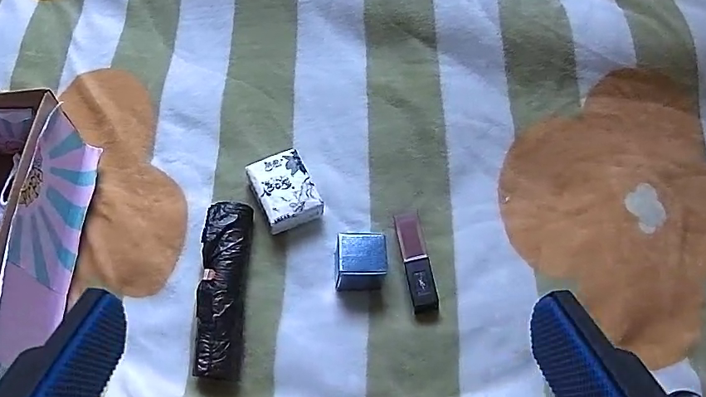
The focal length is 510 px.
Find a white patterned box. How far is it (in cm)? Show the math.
Location: (284, 191)
Endpoints: (269, 156), (300, 225)
Size in pixels = √((300 − 269)² + (225 − 156)²) = 76 px
Actual size ≈ 6.5 cm
Depth = focal length × actual size ÷ size in pixels = 510 × 6.5 ÷ 76 = 43.6 cm
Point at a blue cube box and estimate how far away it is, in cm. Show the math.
Location: (362, 263)
Endpoints: (361, 232), (361, 290)
Size in pixels = 290 − 232 = 58 px
Actual size ≈ 4.5 cm
Depth = focal length × actual size ÷ size in pixels = 510 × 4.5 ÷ 58 = 39.6 cm
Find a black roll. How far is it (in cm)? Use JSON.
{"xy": [225, 290], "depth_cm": 37.6}
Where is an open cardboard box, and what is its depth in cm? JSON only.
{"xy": [26, 236], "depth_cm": 34.1}
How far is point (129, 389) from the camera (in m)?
0.349
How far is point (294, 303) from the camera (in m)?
0.388
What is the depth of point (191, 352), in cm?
37.2
